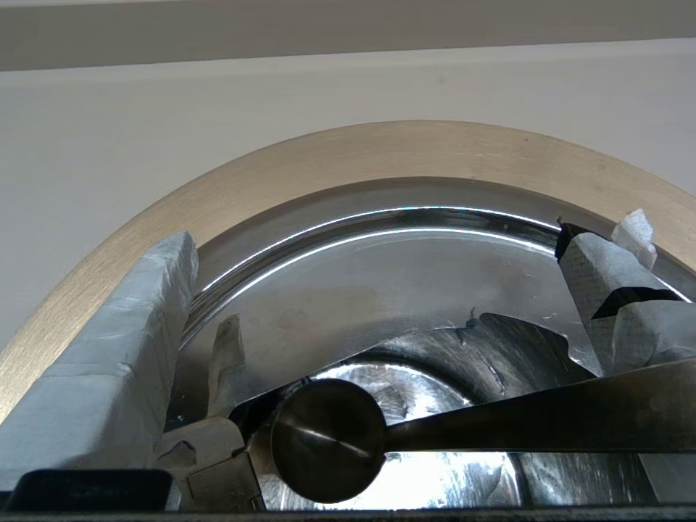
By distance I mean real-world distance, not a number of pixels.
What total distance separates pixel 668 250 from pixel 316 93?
0.476ft

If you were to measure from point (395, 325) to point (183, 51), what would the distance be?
14.3 cm

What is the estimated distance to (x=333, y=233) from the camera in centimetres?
16.4

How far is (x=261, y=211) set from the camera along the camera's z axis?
162mm

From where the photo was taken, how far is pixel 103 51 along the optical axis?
7.42 inches

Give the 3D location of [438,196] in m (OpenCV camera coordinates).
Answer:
(0.033, -0.023, 0.168)

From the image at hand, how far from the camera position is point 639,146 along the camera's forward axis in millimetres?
189

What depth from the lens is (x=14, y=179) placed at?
17.7 cm

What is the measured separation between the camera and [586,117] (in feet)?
0.634

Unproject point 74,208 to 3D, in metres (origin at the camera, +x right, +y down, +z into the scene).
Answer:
(-0.103, -0.020, 0.173)

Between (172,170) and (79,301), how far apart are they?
62mm

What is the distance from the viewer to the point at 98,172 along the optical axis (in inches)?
7.03

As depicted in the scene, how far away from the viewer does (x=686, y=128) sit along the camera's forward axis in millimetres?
192

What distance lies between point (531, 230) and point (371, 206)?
0.058 metres

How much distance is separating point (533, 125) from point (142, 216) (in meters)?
0.157

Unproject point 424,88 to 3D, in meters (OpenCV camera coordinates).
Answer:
(0.032, -0.072, 0.196)

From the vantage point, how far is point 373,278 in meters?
0.163

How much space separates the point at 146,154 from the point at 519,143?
0.145 meters
